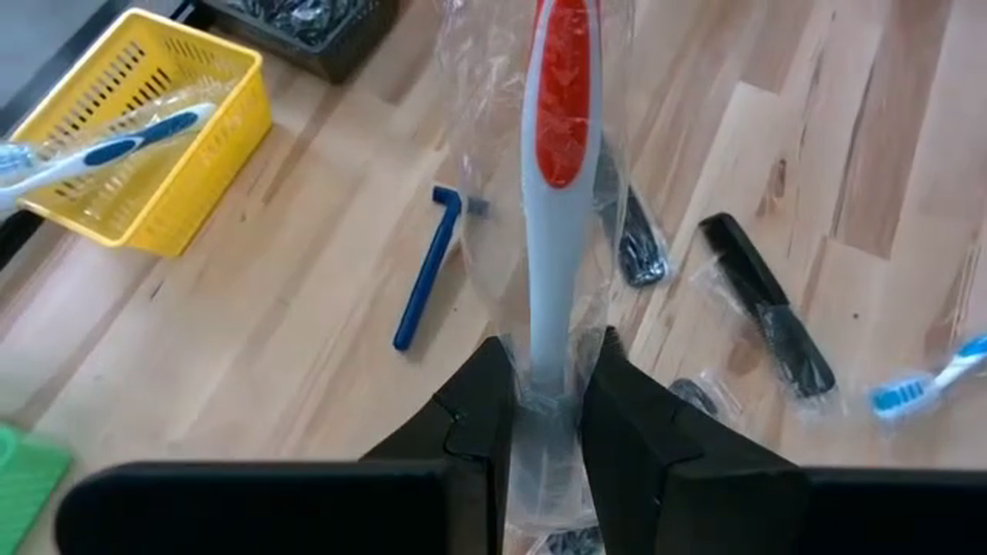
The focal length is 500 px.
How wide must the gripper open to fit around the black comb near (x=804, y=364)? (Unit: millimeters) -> 25 mm
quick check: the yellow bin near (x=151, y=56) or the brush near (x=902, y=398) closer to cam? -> the brush
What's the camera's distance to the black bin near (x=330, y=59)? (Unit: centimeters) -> 35.2 cm
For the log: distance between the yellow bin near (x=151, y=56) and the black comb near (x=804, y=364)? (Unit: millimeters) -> 490 mm
